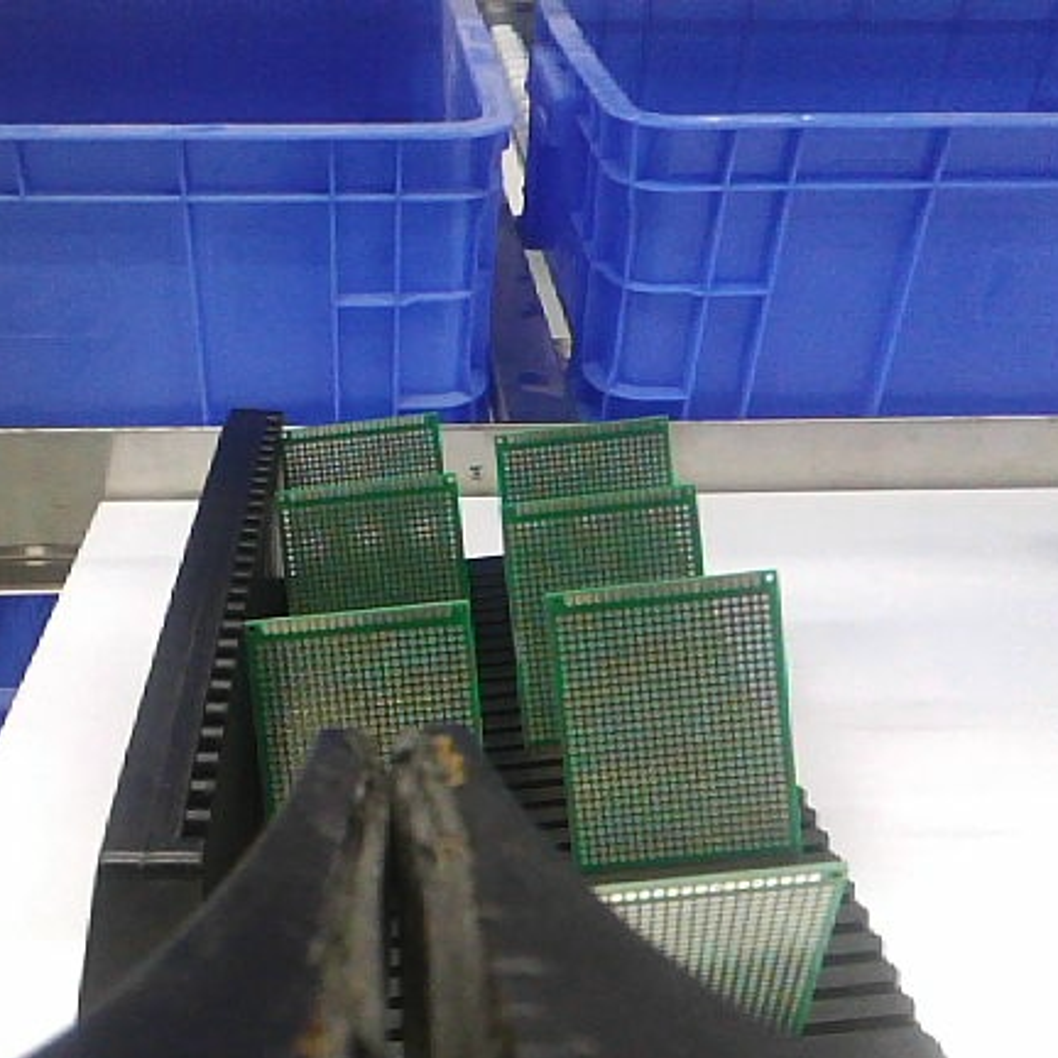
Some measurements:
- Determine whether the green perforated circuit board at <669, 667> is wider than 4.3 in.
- no
